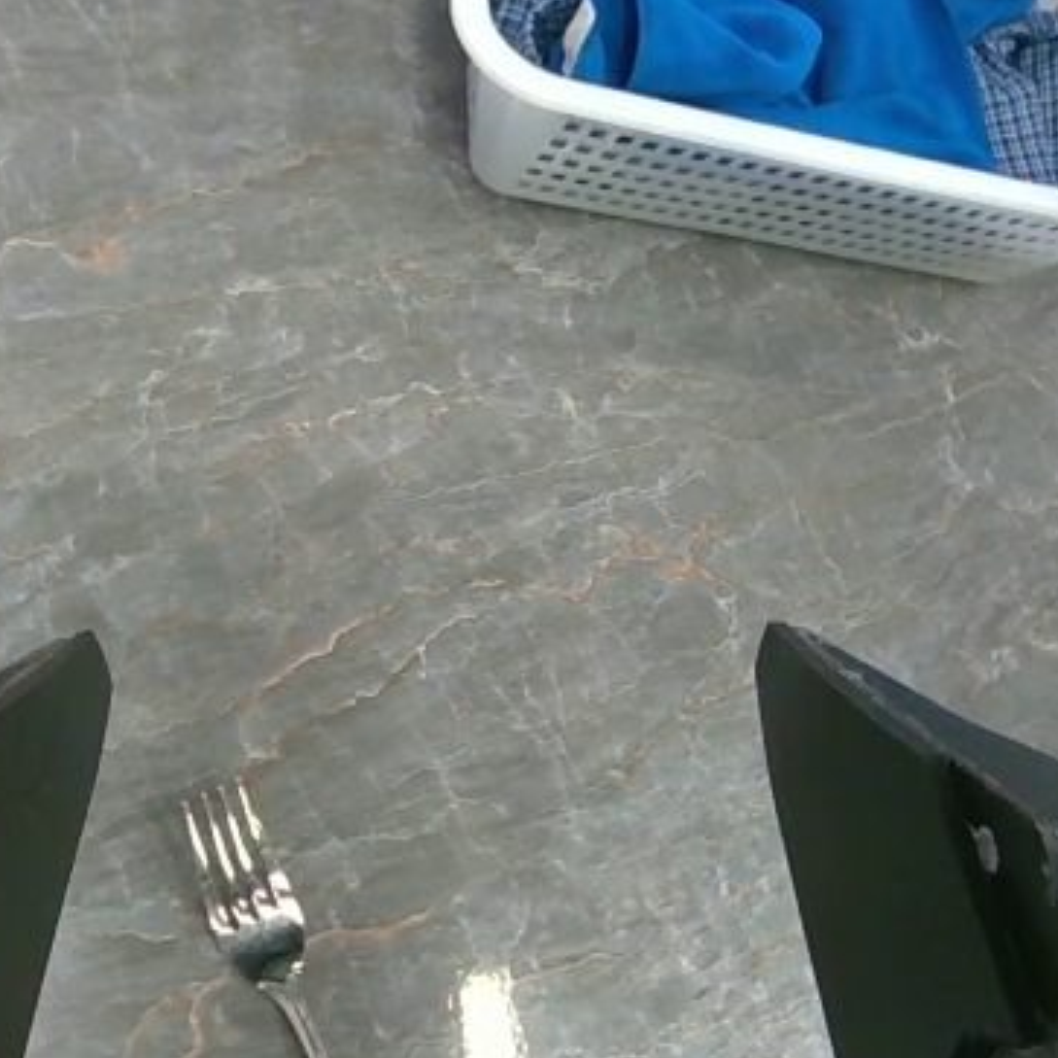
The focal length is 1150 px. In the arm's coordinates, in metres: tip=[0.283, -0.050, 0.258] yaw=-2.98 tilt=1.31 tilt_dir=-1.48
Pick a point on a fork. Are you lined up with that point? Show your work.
Fork: at (255, 910)
Where the gripper would land, going straight down: (241, 875)
Gap right in the picture ≈ 0.005 m
Gap up in the picture ≈ -0.011 m
Picture right, in the arm's axes = (cos(yaw), sin(yaw)) = (cos(-2.98), sin(-2.98)) = (-0.987, -0.161)
Picture up, in the arm's axes = (-sin(yaw), cos(yaw)) = (0.161, -0.987)
Move = gap right × picture right + gap up × picture up = 0.005 × (-0.987, -0.161) + (-0.011) × (0.161, -0.987) = (-0.007, 0.010) m
Goal = tip + move = (0.283, -0.050) + (-0.007, 0.010) = (0.276, -0.040) m
Length of the move = √((-0.007)² + 0.010²) = 0.012 m
Lined up (within 0.02 m)? 0.012 < 0.02, so yes
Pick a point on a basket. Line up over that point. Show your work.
Basket: at (572, 144)
Where the gripper would land, going straight down: (241, 875)
Gap right in the picture ≈ 0.098 m
Gap up in the picture ≈ 0.260 m
Picture right, in the arm's axes = (cos(yaw), sin(yaw)) = (cos(-2.98), sin(-2.98)) = (-0.987, -0.161)
Picture up, in the arm's axes = (-sin(yaw), cos(yaw)) = (0.161, -0.987)
Move = gap right × picture right + gap up × picture up = 0.098 × (-0.987, -0.161) + 0.260 × (0.161, -0.987) = (-0.055, -0.272) m
Goal = tip + move = (0.283, -0.050) + (-0.055, -0.272) = (0.228, -0.322) m
Length of the move = √((-0.055)² + (-0.272)²) = 0.278 m
Lined up before moving (within 0.02 m)? 0.278 ≥ 0.02, so no
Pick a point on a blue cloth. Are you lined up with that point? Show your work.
Blue cloth: at (817, 1)
Where the gripper would land, going straight down: (241, 875)
Gap right in the picture ≈ 0.212 m
Gap up in the picture ≈ 0.358 m
Picture right, in the arm's axes = (cos(yaw), sin(yaw)) = (cos(-2.98), sin(-2.98)) = (-0.987, -0.161)
Picture up, in the arm's axes = (-sin(yaw), cos(yaw)) = (0.161, -0.987)
Move = gap right × picture right + gap up × picture up = 0.212 × (-0.987, -0.161) + 0.358 × (0.161, -0.987) = (-0.152, -0.387) m
Goal = tip + move = (0.283, -0.050) + (-0.152, -0.387) = (0.131, -0.437) m
Length of the move = √((-0.152)² + (-0.387)²) = 0.416 m
Lined up (within 0.02 m)? 0.416 ≥ 0.02, so no
